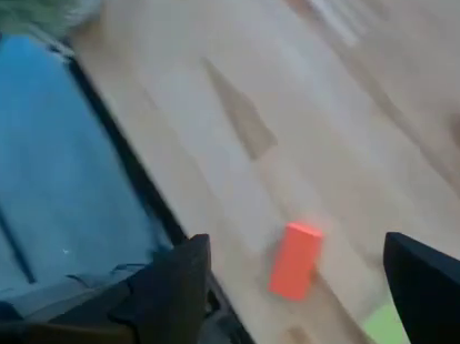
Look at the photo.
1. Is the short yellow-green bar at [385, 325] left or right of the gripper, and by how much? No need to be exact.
8 cm right
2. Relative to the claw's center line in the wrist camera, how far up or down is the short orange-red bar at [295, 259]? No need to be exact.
11 cm down
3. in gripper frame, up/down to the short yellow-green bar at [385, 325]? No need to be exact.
14 cm down
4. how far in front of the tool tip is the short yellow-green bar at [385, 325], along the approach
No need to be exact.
about 12 cm
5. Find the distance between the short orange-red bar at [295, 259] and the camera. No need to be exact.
about 31 cm
